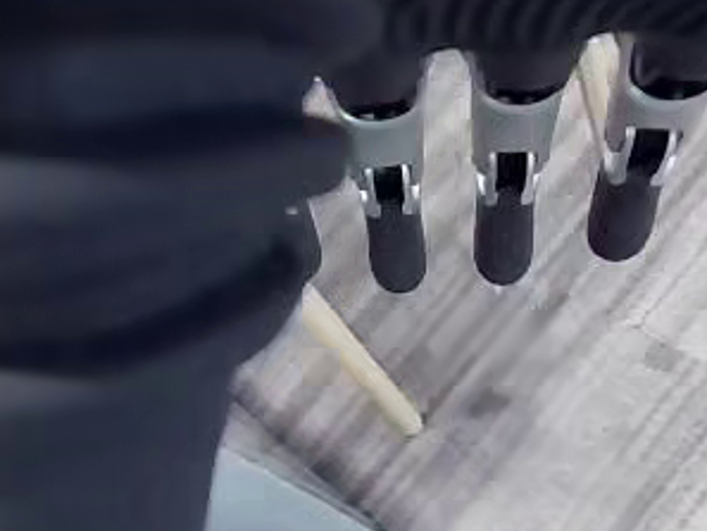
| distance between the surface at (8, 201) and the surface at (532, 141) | 122 mm. |
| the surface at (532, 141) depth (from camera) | 156 mm. |
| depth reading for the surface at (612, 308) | 732 mm. |
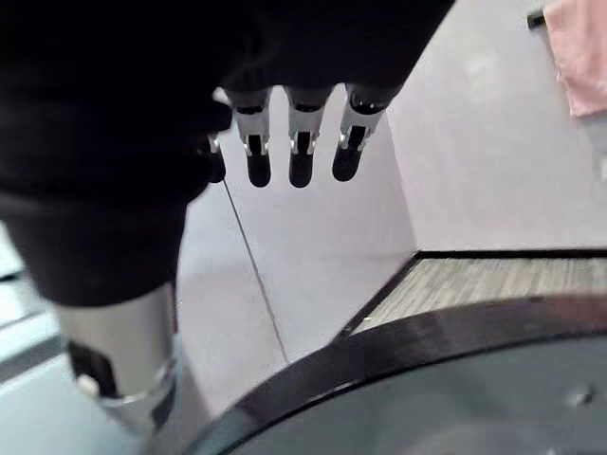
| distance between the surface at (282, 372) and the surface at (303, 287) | 883 mm. |
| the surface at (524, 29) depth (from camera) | 1018 mm. |
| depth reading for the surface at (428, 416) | 78 mm. |
